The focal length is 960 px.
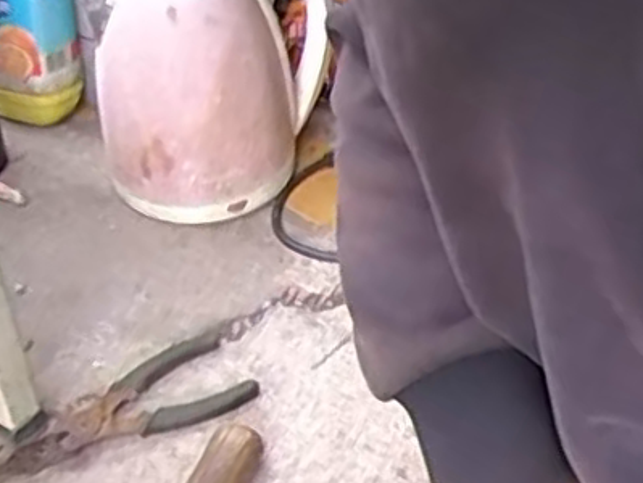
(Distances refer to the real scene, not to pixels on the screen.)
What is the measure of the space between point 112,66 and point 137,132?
5.5 centimetres

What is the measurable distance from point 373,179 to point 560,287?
0.146m

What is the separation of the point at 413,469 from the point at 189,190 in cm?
29.6

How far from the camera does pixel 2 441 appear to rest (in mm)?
615

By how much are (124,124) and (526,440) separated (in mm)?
493

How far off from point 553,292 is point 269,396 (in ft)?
1.341

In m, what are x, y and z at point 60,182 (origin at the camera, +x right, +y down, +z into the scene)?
(-0.233, -0.052, 0.852)

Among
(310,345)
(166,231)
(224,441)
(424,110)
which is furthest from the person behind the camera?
(166,231)

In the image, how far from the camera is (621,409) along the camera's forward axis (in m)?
0.290

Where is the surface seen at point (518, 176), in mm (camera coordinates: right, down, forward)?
(50, -17, 246)

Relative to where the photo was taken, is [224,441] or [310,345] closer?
[224,441]

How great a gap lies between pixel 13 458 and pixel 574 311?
440 millimetres

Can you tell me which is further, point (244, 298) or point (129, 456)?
point (244, 298)

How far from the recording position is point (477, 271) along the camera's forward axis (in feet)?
1.002

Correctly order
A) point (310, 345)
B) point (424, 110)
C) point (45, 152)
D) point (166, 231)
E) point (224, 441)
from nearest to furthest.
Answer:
point (424, 110) < point (224, 441) < point (310, 345) < point (166, 231) < point (45, 152)

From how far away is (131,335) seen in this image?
0.695 m

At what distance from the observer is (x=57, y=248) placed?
773 millimetres

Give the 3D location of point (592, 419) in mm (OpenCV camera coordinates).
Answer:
(83, 54, 299)

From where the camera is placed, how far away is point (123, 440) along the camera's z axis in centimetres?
61.5

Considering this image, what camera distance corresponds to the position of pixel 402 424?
63.9cm

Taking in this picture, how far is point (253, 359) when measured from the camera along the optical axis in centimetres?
68.2

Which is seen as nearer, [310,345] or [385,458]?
[385,458]

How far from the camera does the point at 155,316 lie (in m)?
0.713
